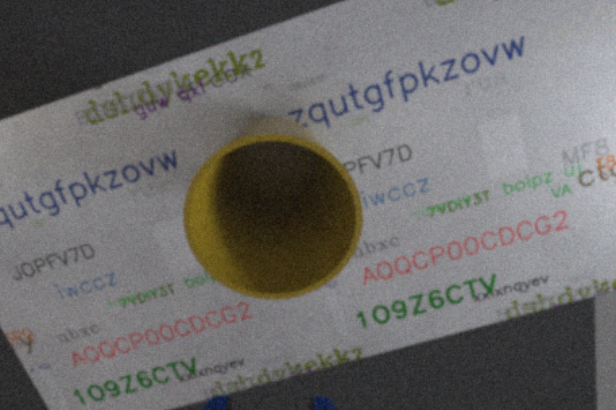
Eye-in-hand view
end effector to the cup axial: 17 cm
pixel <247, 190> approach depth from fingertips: 18 cm
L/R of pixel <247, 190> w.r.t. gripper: left
